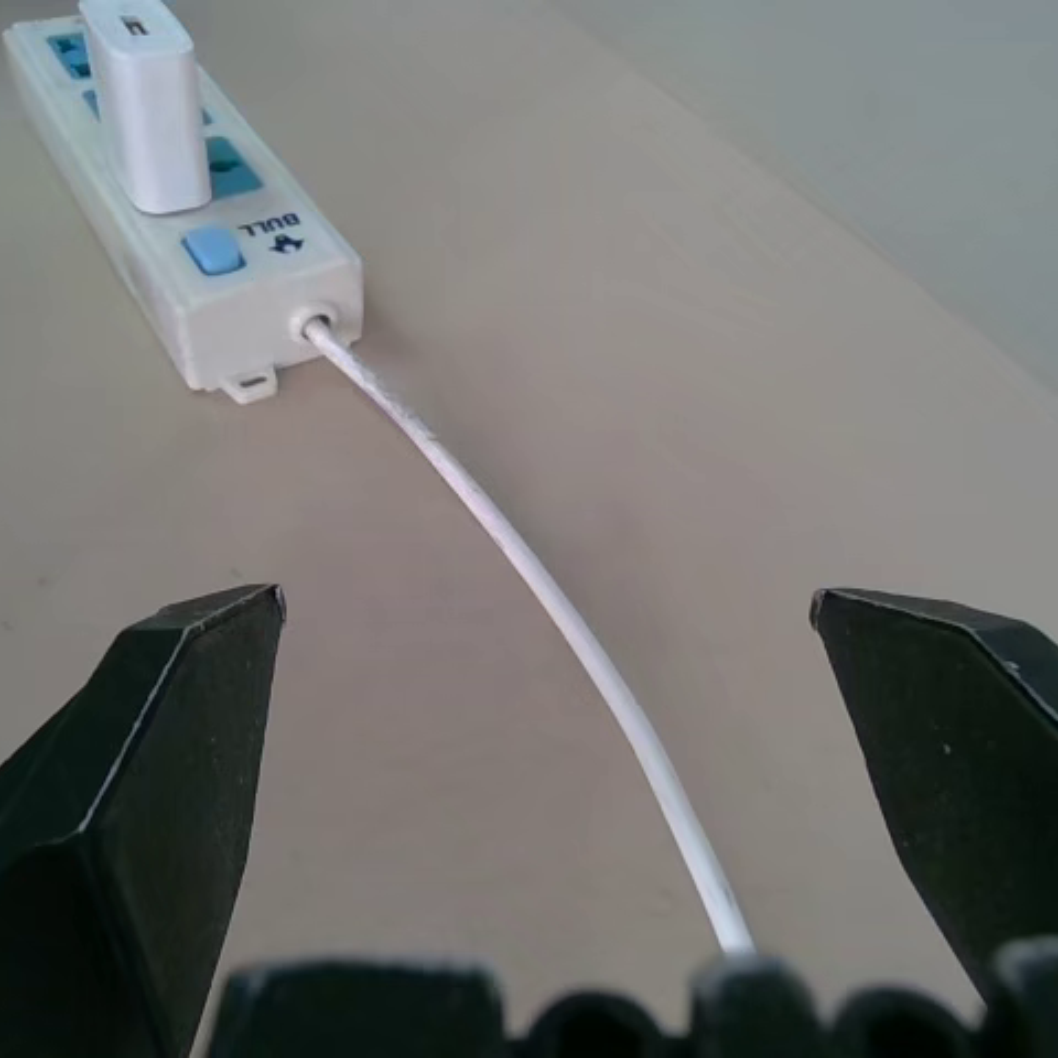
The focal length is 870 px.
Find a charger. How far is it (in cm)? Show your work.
Position in the image: (144, 106)
Endpoints: (102, 112), (200, 93)
Apparent size = √((200 − 102)² + (112 − 93)²) = 100 px
Real size ≈ 2.8 cm
Depth = focal length × real size ÷ apparent size = 870 × 2.8 ÷ 100 = 24.4 cm
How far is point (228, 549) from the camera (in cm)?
24.2
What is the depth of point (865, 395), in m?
0.330
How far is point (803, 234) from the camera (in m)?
0.390
